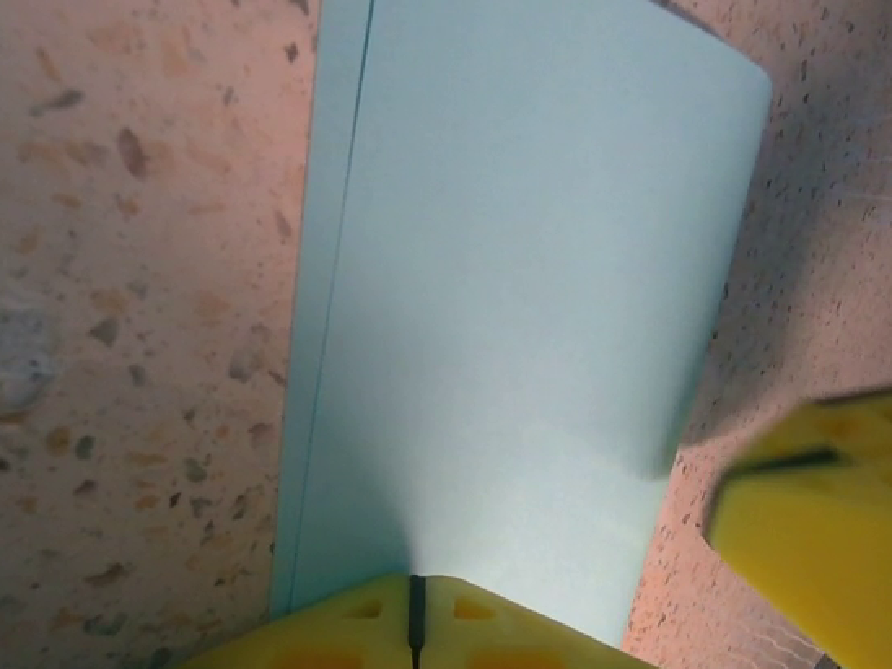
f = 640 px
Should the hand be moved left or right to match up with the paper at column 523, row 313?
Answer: Right
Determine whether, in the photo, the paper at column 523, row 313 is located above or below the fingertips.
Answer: Above
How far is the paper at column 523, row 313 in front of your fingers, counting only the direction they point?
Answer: 21 mm
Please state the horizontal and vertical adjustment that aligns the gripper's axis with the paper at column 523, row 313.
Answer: Right 15 mm, then up 38 mm
